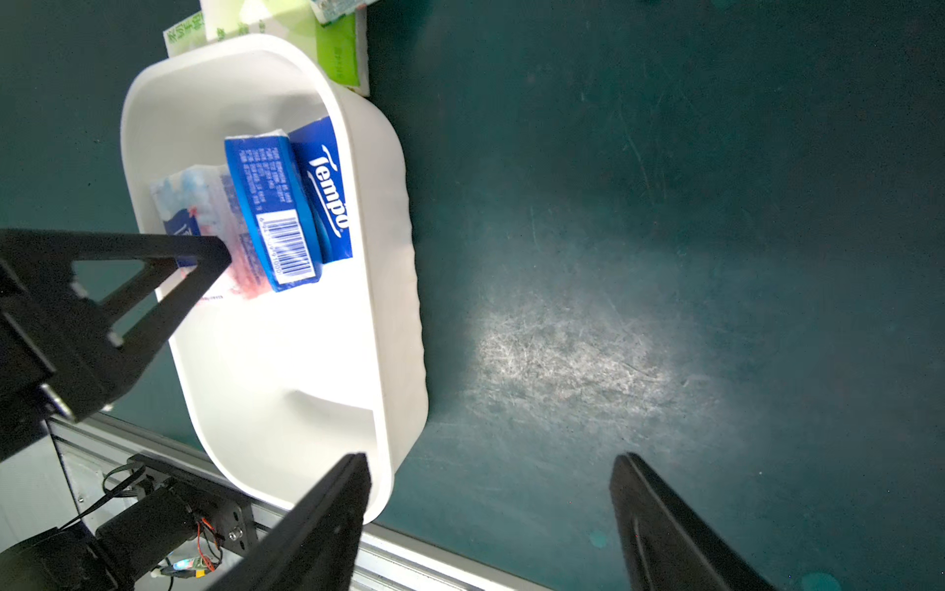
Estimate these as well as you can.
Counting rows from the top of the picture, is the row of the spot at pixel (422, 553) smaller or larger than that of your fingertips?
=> Larger.
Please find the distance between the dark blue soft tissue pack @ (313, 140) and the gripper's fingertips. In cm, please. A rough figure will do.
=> 18 cm.
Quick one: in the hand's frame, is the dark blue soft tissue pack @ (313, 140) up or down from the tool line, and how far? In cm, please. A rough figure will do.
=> 8 cm up.
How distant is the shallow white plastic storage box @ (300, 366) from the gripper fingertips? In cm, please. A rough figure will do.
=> 24 cm.
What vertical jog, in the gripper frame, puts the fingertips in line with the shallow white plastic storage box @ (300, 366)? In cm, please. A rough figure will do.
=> 9 cm down.
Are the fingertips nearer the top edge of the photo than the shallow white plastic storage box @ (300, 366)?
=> No.
